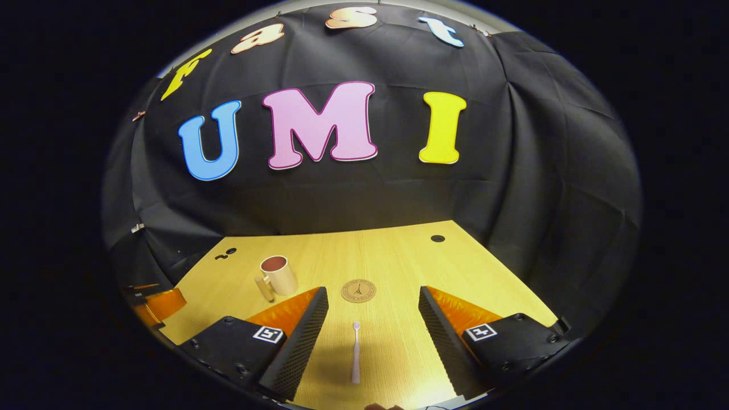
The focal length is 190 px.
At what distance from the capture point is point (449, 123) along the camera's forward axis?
0.55 meters

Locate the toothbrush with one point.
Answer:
[356,351]

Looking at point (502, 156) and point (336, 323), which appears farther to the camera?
point (502, 156)

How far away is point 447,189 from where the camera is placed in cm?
67.2

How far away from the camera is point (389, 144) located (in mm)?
570

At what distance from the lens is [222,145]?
466mm

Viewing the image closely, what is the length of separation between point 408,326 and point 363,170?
53.3 cm

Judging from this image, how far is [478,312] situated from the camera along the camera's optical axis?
8.5cm

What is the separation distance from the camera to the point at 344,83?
452 millimetres

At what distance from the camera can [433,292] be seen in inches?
4.94

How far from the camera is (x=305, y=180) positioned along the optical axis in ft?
1.97

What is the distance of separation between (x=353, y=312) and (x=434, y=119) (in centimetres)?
70.2

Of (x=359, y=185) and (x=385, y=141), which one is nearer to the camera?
(x=385, y=141)

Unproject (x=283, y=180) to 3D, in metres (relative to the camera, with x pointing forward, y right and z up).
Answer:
(0.586, -0.284, 0.117)

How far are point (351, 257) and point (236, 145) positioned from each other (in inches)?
23.54

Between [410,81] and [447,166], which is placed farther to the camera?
[447,166]

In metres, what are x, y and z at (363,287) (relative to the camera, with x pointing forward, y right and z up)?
(0.436, -0.007, -0.227)

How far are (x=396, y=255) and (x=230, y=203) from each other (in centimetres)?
68.1
